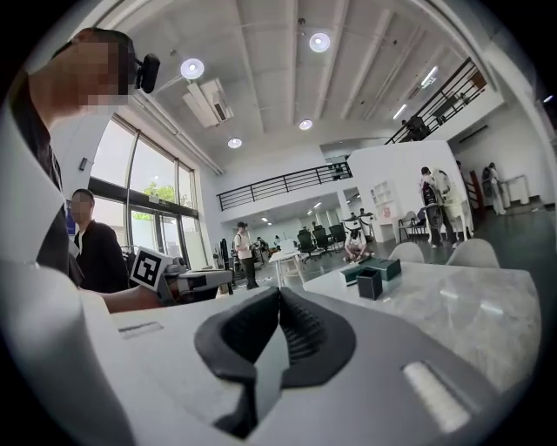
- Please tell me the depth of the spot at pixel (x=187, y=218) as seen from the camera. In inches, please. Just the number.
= 152.2
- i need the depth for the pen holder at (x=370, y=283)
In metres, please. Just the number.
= 0.497
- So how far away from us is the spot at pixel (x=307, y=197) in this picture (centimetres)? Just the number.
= 540.0
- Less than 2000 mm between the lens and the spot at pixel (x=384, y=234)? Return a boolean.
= False
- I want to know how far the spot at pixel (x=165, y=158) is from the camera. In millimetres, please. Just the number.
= 3182
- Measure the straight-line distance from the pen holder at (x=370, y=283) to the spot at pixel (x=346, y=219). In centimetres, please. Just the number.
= 458.7
